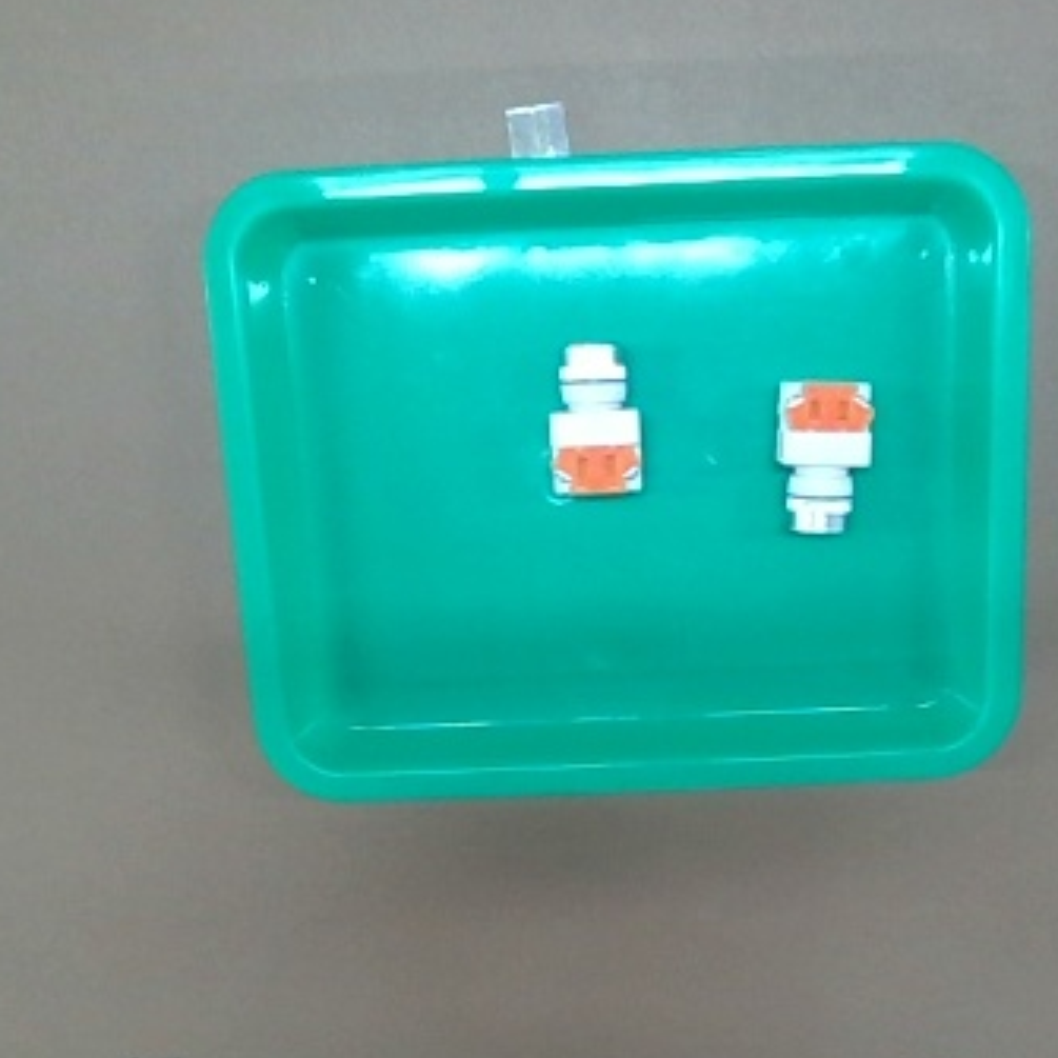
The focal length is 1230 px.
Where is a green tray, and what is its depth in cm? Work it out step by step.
Location: (465, 633)
Endpoints: (231, 489), (1023, 457)
Span in pixels = √((1023 - 231)² + (489 - 457)²) = 793 px
Real span ≈ 32.8 cm
Depth = focal length × real span / span in pixels = 1230 × 32.8 / 793 = 50.9 cm
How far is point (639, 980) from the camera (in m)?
0.59
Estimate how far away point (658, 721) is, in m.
0.56
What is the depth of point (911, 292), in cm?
52.1
